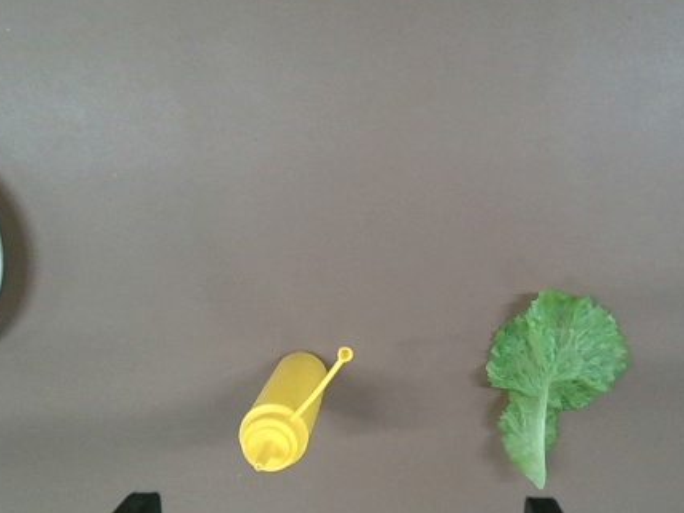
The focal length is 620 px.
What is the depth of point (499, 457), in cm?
57.8
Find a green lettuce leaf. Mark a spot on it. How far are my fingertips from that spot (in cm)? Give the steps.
Where the fingertips would meet: at (348, 512), depth: about 16.4 cm
Green lettuce leaf: at (556, 355), depth: about 53.8 cm
Ahead = object depth - fingertip depth = 53.8 - 16.4 = 37.4 cm
Right of the fingertips: about 15.7 cm
Down from the fingertips: about 0.0 cm
Distance = sqrt(ahead^2 + right^2 + down^2) = sqrt(37.4^2 + 15.7^2 + 0.0^2) = 40.6 cm
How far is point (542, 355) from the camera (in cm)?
53.8
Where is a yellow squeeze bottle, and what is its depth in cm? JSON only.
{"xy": [277, 427], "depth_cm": 41.4}
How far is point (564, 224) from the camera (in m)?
0.541
